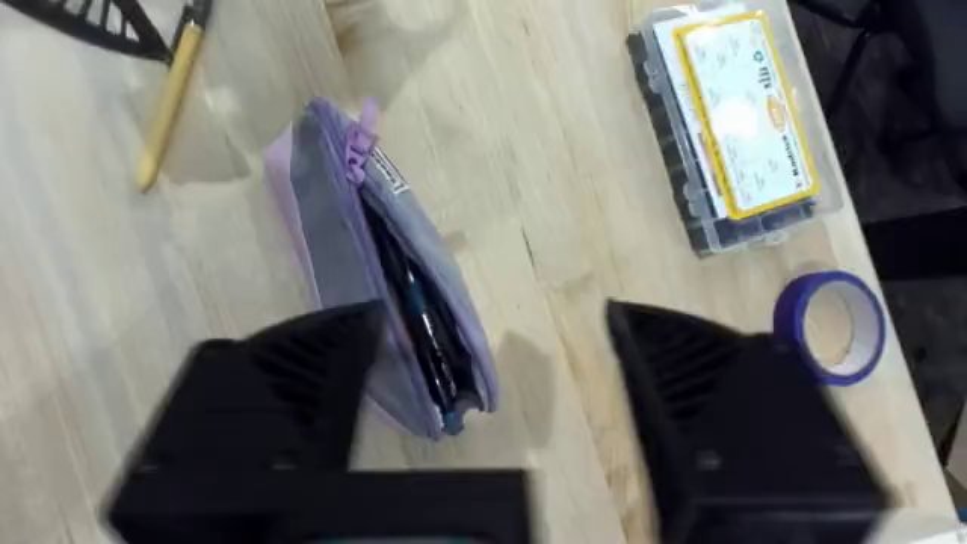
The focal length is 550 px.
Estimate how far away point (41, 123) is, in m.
0.344
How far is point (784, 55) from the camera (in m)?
0.467
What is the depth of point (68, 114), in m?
0.348
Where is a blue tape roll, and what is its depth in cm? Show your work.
Pixel: (840, 375)
Opposite edges: (791, 281), (876, 365)
Span in pixels = √((876 - 791)² + (365 - 281)²) = 120 px
True span ≈ 10.2 cm
Distance = focal length × true span / span in pixels = 550 × 10.2 / 120 = 46.8 cm
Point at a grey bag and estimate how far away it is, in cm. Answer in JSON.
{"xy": [373, 256], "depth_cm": 30.5}
